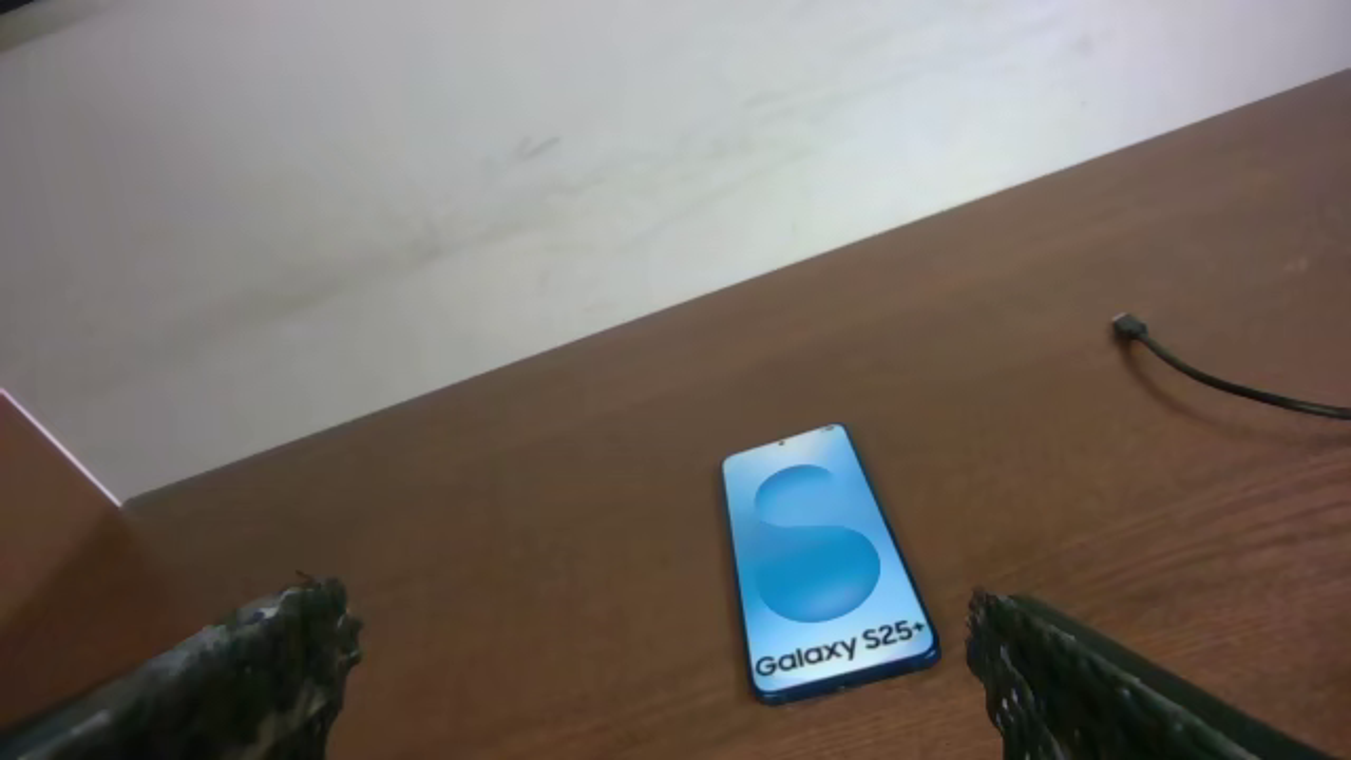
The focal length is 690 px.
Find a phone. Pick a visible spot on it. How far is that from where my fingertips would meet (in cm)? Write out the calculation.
Where the fingertips would meet: at (669, 624), depth ≈ 9.5 cm
Phone: at (841, 634), depth ≈ 28.1 cm
Ahead = object depth − fingertip depth = 28.1 − 9.5 = 18.6 cm
Right of the fingertips ≈ 6.9 cm
Down from the fingertips ≈ 7.0 cm
Straight-line distance = √(ahead² + right² + down²) = √(18.6² + 6.9² + 7.0²) = 21.0 cm
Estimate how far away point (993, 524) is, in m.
0.309
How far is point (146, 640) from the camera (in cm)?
45.0
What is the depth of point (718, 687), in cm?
28.4
